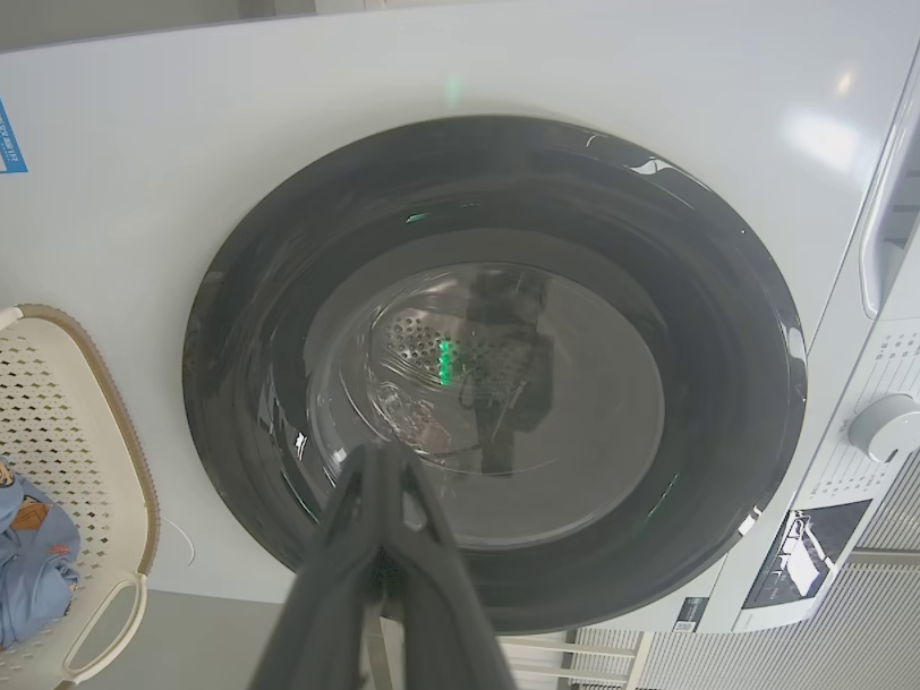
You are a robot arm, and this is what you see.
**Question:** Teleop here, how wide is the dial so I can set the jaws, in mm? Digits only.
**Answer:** 50

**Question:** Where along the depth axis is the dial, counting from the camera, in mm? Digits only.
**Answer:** 399

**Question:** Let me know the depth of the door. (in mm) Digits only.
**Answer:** 430

